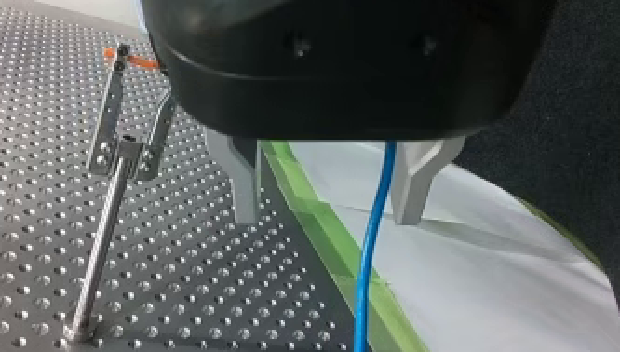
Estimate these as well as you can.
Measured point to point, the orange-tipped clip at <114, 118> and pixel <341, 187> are 40.0 centimeters apart.
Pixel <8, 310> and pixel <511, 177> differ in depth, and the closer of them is pixel <8, 310>.
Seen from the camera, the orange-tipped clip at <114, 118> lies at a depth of 25.2 centimeters.
